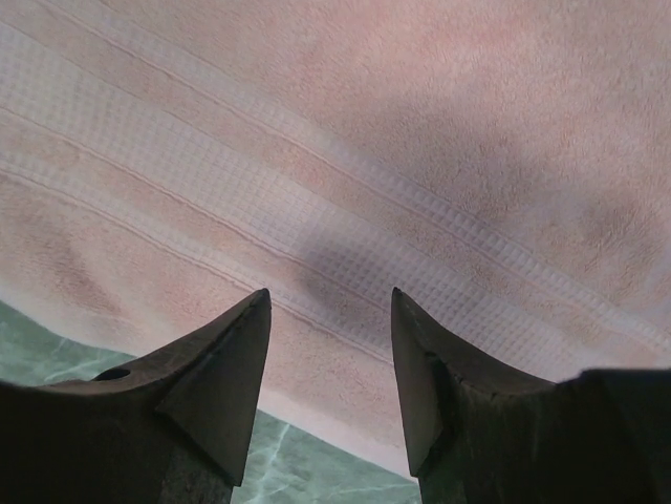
**Question:** How far must the jaws travel forward to reach the level of the towel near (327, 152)?
**Answer:** 0.051 m

